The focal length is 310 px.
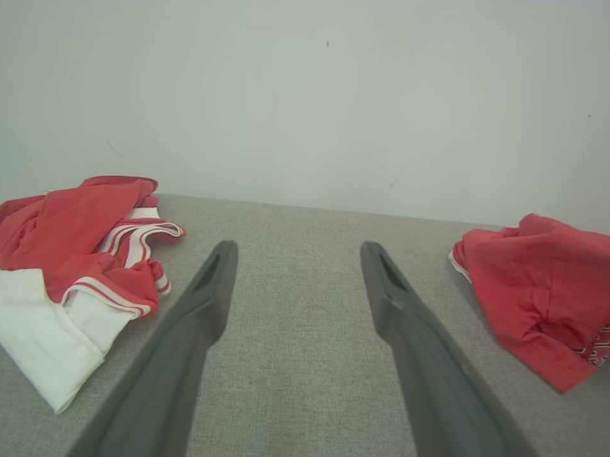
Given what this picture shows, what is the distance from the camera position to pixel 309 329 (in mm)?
254

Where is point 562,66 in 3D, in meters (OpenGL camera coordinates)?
(0.503, 0.317, -0.624)

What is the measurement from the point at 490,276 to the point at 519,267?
2.6 cm

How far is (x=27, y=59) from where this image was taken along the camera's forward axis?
539mm

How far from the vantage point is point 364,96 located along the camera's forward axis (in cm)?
61.4

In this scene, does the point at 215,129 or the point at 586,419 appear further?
the point at 215,129

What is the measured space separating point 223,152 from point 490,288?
1.721 ft

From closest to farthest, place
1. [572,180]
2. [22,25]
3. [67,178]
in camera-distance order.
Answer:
[22,25] → [67,178] → [572,180]

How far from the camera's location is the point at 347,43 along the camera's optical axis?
57.4 cm

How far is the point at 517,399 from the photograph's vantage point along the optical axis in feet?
0.741

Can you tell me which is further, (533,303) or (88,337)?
(533,303)

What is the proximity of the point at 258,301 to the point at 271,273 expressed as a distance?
0.044 metres

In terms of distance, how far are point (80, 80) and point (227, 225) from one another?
454mm

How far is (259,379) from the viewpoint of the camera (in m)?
0.212

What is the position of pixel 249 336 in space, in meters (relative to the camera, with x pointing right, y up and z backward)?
(-0.043, -0.086, -0.240)

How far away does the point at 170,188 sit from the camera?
25.88 inches

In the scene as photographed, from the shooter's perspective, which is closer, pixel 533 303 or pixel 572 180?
pixel 533 303

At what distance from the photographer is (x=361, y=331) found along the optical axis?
25.9cm

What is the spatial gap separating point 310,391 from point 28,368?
0.183 meters

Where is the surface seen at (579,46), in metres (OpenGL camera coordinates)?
(0.528, 0.351, -0.611)

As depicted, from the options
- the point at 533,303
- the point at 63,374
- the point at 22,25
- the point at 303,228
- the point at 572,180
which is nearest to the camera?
the point at 63,374

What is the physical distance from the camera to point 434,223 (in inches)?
19.66

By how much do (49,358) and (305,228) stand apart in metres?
0.298
